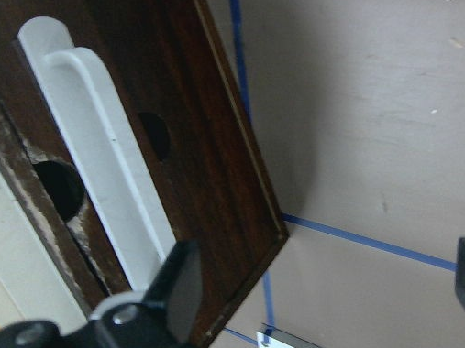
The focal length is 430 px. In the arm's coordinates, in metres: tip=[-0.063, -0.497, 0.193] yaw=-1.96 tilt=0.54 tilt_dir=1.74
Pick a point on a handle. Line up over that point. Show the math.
Handle: pixel (73, 79)
Where the gripper would land: (439, 81)
Error right in the image ≈ -0.176 m
Error up in the image ≈ 0.028 m
Image right, in the arm's axes = (cos(yaw), sin(yaw)) = (cos(-1.96), sin(-1.96)) = (-0.379, -0.925)
Image up, in the arm's axes = (-sin(yaw), cos(yaw)) = (0.925, -0.379)
Move = error right · image right + error up · image up = -0.176 · (-0.379, -0.925) + 0.028 · (0.925, -0.379) = (0.093, 0.152) m
Target = tip + move = (-0.063, -0.497) + (0.093, 0.152) = (0.030, -0.345) m
Length of the move = √(0.093² + 0.152²) = 0.178 m
Lined up before moving (within 0.02 m)? 0.178 ≥ 0.02, so no
